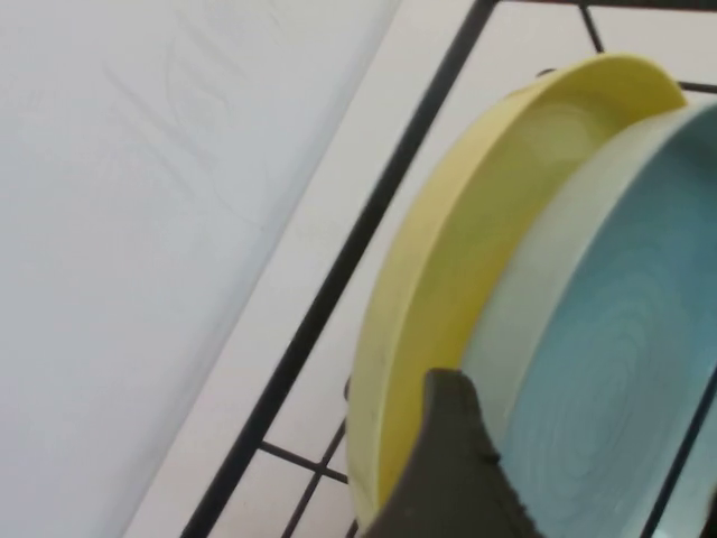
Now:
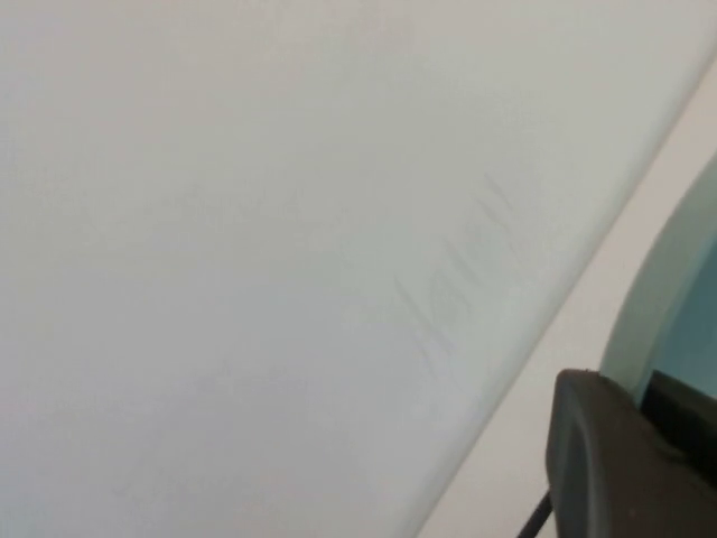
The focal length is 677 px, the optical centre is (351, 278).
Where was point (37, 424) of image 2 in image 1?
out of view
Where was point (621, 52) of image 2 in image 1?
out of view
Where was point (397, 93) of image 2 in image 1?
out of view
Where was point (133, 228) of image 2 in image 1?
out of view
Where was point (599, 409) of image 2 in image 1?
on the gripper
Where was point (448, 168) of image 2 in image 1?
out of view
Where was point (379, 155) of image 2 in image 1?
out of view
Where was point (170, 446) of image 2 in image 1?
out of view
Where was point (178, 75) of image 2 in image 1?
out of view
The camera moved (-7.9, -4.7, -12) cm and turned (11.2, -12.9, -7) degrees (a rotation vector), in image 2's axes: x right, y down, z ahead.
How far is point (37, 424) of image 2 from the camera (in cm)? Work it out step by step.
In image 1: out of view, so can't triangulate
Depth ≈ 46.3 cm
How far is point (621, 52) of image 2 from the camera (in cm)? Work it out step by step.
In image 1: out of view, so can't triangulate
Depth ≈ 62.5 cm
